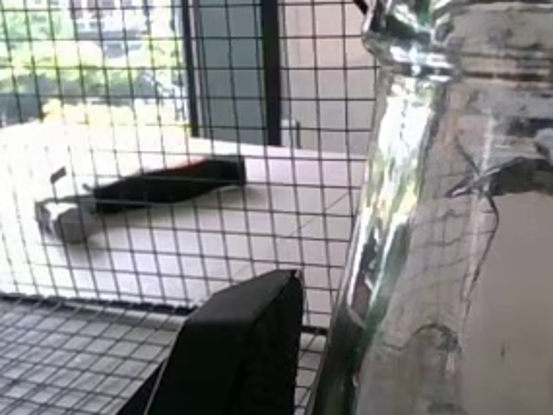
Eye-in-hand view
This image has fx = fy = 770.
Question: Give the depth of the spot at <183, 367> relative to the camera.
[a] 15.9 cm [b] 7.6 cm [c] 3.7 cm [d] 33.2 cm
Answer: b

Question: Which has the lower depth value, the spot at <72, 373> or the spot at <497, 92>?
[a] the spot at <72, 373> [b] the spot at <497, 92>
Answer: b

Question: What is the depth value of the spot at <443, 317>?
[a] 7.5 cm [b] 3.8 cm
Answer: a

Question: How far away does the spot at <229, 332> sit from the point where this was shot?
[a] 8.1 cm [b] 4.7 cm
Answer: a

